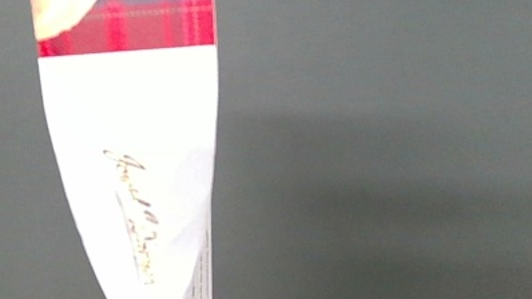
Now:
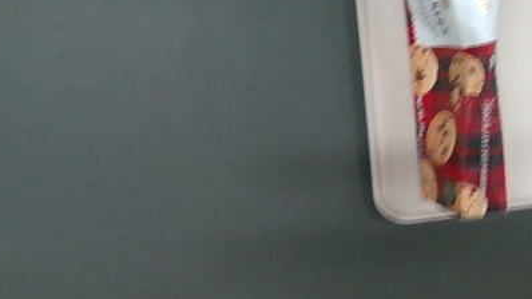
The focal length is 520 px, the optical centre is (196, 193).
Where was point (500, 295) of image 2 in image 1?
out of view
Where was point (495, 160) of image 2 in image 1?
out of view
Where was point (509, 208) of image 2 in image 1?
out of view
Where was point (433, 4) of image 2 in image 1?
out of view
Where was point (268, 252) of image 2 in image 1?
[438, 264]
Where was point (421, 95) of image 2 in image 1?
out of view
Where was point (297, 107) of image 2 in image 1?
[500, 110]
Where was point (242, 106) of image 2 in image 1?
[439, 102]
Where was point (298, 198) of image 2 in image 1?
[483, 208]
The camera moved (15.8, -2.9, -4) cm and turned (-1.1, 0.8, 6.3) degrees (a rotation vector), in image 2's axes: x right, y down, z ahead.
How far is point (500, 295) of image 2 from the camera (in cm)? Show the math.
Match in image 1: out of view, so can't triangulate
Depth ≈ 53.7 cm
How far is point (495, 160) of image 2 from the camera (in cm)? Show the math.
Match in image 1: out of view, so can't triangulate
Depth ≈ 42.2 cm
